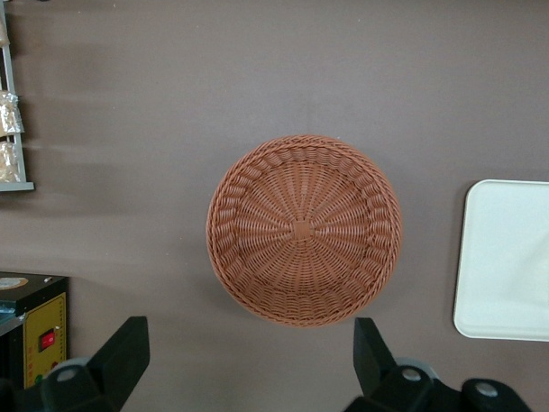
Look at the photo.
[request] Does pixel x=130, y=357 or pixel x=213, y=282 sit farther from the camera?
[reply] Pixel x=213, y=282.
